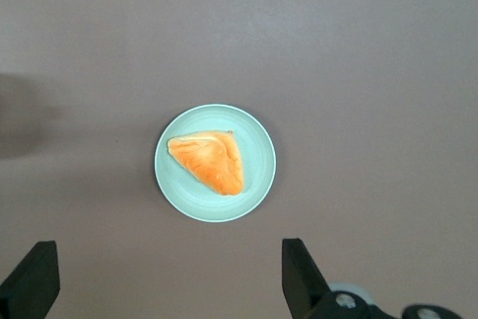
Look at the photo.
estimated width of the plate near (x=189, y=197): 20.1 cm
